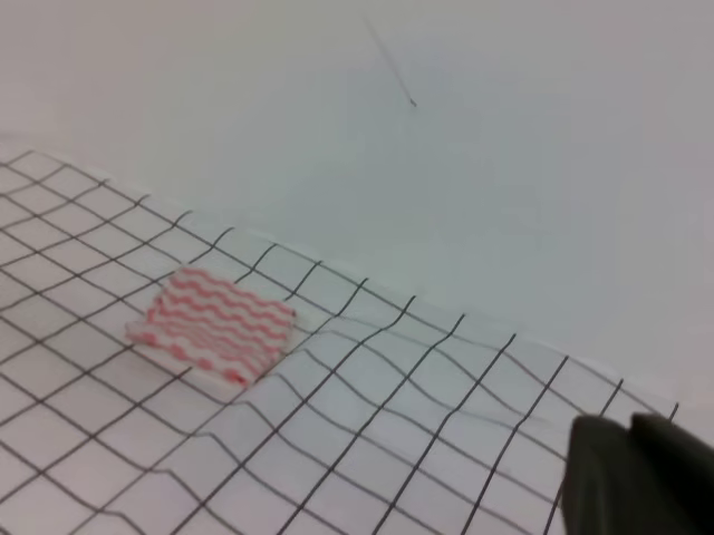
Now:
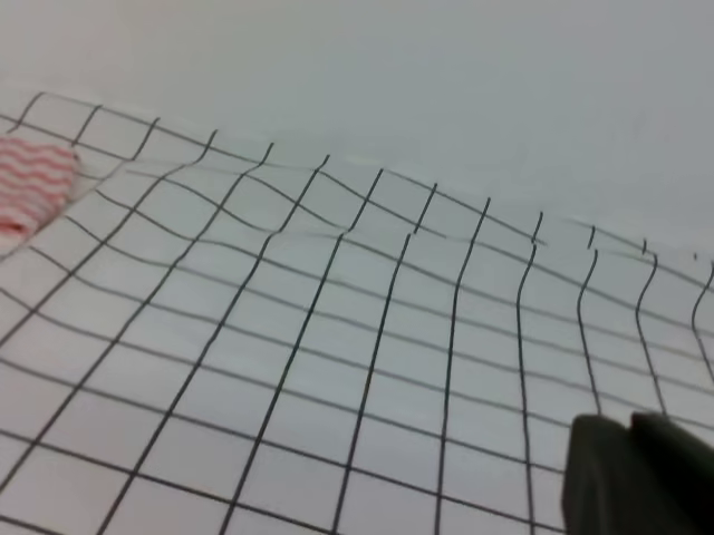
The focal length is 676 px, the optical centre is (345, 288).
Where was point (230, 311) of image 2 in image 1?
[403, 491]
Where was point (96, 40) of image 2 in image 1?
[327, 210]
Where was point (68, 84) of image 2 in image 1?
[297, 239]
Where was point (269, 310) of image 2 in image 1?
[437, 496]
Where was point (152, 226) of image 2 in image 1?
[346, 389]
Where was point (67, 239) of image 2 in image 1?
[276, 395]
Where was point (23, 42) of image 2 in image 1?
[268, 203]
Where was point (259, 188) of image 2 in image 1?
[444, 363]
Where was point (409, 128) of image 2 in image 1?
[600, 325]
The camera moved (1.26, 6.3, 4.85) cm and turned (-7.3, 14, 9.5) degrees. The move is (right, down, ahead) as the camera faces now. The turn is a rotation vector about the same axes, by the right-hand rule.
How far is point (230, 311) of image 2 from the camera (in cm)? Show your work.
Same point in image 1: (403, 491)
Lens distortion: small
Corrected for the turn = (403, 491) rotated by (7.3, -14, -9.5) degrees = (263, 402)
Shift in y = 402 - 311 = 91 px
Pixels from centre = 402 - 288 = 114 px
Depth = (focal length × move down - pixels from centre × move ahead) / shift = (676 × 6.3 - 114 × 4.85) / 91 = (4258.8 - 552.9) / 91 = 3705.9 / 91 = 40.7 cm
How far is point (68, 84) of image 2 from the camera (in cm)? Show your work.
Same point in image 1: (297, 239)
Lens distortion: small
Corrected for the turn = (297, 239) rotated by (7.3, -14, -9.5) degrees = (107, 170)
Shift in y = 170 - 84 = 86 px
Pixels from centre = 170 - 288 = -118 px
Depth = (focal length × move down - pixels from centre × move ahead) / shift = (676 × 6.3 - (-118) × 4.85) / 86 = (4258.8 - (-572.3)) / 86 = 4831.1 / 86 = 56.2 cm
